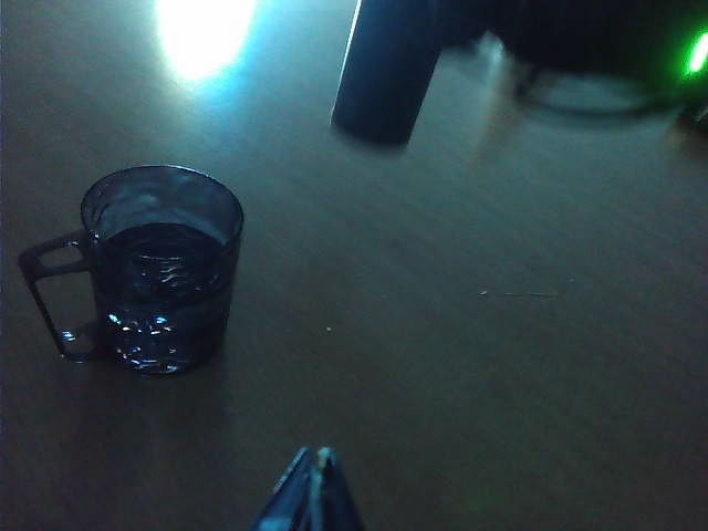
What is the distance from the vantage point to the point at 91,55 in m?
0.514

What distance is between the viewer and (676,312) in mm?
479

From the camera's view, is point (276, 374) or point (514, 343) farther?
point (514, 343)

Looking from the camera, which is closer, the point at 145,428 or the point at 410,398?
the point at 145,428

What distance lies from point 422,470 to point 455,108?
1.702 feet

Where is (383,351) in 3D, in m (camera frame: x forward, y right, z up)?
(0.346, 0.014, -0.058)

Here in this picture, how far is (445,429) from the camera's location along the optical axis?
0.315 metres

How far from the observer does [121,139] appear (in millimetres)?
430

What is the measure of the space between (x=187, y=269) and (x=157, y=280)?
1.4 cm

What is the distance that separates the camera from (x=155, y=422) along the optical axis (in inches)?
10.58

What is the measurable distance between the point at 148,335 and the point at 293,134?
1.017 ft

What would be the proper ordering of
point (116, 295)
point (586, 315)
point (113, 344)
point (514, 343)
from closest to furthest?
point (116, 295)
point (113, 344)
point (514, 343)
point (586, 315)

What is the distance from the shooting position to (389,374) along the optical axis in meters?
0.333

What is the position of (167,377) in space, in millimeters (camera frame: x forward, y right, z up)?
(289, -112, -64)

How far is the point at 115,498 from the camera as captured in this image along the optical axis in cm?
23.8

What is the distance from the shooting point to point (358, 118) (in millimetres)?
339

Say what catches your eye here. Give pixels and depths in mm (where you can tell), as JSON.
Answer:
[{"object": "table", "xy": [465, 365], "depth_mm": 357}, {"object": "black thermos cup", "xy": [385, 69]}]

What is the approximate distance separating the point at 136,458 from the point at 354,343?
5.79 inches
